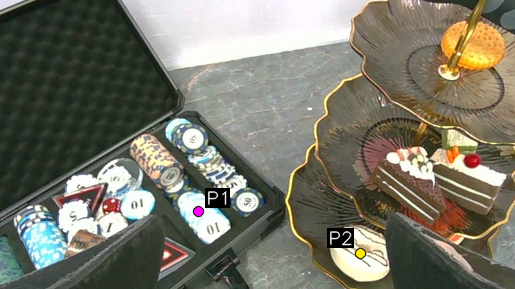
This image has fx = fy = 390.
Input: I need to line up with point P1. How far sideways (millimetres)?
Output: left: 90 mm
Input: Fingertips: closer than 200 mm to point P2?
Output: no
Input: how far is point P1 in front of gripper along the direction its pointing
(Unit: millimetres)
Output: around 176 mm
